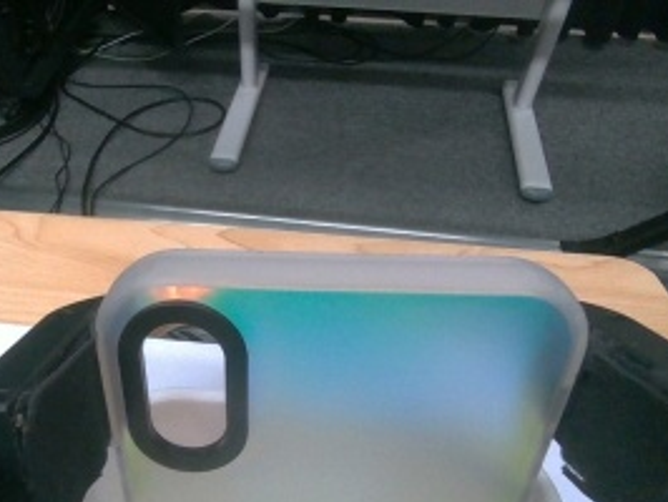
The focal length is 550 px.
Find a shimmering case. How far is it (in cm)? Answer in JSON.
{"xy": [400, 370], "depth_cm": 7.8}
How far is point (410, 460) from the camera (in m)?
0.084
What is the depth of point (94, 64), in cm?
166.5
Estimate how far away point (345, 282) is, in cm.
7.3
